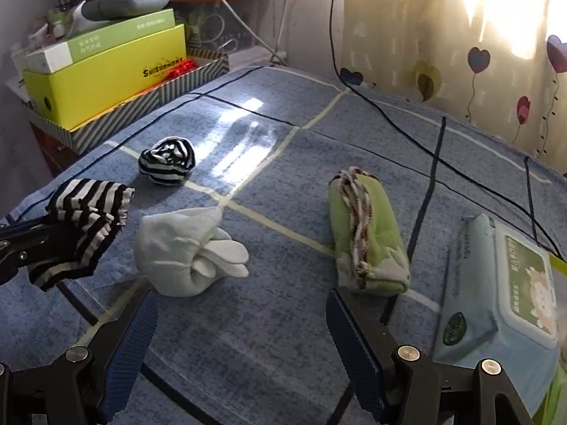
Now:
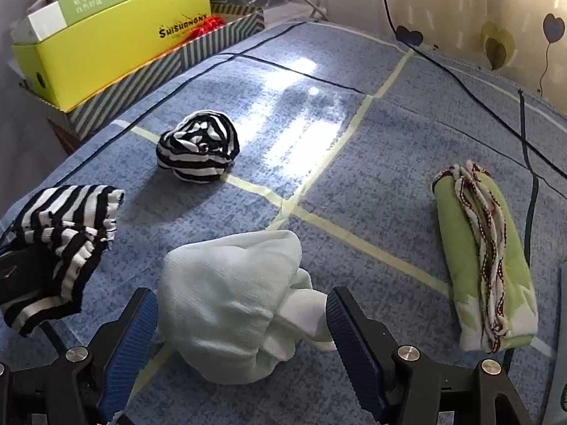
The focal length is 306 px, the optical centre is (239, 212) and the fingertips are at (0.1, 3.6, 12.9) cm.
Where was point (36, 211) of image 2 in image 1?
[68, 196]
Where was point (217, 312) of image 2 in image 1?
[169, 243]
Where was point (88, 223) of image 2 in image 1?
[107, 210]
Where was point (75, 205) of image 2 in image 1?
[96, 196]
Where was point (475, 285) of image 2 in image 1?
[347, 245]
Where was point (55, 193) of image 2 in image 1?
[78, 184]
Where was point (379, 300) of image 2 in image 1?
[280, 258]
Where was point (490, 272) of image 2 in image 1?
[355, 234]
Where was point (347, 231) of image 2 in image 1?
[263, 216]
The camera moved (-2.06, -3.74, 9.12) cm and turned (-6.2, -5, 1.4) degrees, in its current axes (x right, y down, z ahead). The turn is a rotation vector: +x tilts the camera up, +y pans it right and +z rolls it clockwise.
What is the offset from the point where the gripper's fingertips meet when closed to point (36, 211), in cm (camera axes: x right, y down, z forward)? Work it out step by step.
Match in image 1: (68, 196)
Lens distortion: large, but it mostly cancels out here
Corrected for the turn = (68, 196) rotated by (6.2, 5, -1.4) degrees = (99, 168)
Disparity in x = 99 − 36 = 63 px
Pixels from centre = 99 − 239 = -140 px
Depth = (focal length × move right − pixels from centre × move ahead) / disparity = (306 × (-2.06) − (-140) × 9.12) / 63 = (-630.36 − (-1276.8)) / 63 = 646.44 / 63 = 10.3 cm
Right of the camera ≈ -8.1 cm
Down from the camera ≈ -0.1 cm
Offset = (right, down, depth) − fingertips = (-8.1, -0.1, 10.3) − (0.1, 3.6, 12.9) = (-8.2, -3.7, -2.6) cm
Would closing now pinch that exact spot? no
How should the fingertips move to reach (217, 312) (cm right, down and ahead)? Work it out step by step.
Match in image 1: (169, 243)
Lens distortion: small
Corrected for the turn = (169, 243) rotated by (6.2, 5, -1.4) degrees = (197, 211)
Disparity in y = 211 − 312 = -101 px
Pixels from centre = 211 − 212 = -1 px
Depth = (focal length × move down − pixels from centre × move ahead) / disparity = (306 × (-3.74) − (-1) × 9.12) / (-101) = (-1144.44 − (-9.12)) / (-101) = -1135.32 / (-101) = 11.2 cm
Right of the camera = (x − centre x) × depth / focal length = (217 − 239) × 11.2 / 306 = -0.8 cm
Down from the camera = (y − centre y) × depth / focal length = (312 − 212) × 11.2 / 306 = 3.7 cm
Offset = (right, down, depth) − fingertips = (-0.8, 3.7, 11.2) − (0.1, 3.6, 12.9) = (-0.9, 0.1, -1.7) cm
Would closing now pinch that exact spot? yes
